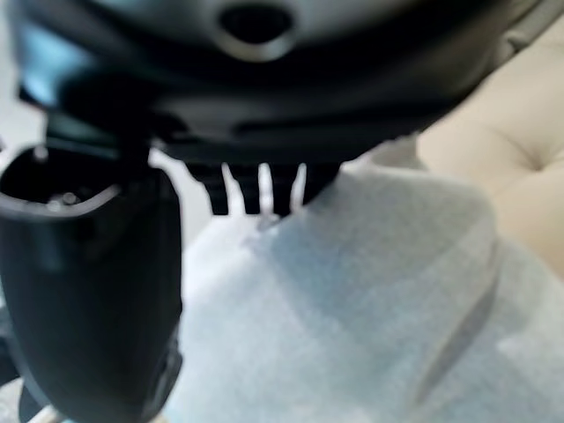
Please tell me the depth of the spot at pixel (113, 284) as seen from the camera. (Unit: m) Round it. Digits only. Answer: 0.06
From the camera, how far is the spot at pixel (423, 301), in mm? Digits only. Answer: 140
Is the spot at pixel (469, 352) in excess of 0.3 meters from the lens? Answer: No
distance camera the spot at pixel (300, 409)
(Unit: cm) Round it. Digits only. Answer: 15
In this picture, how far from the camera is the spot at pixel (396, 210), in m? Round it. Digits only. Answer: 0.14
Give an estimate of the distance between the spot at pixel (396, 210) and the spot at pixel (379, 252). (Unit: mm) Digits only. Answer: 25
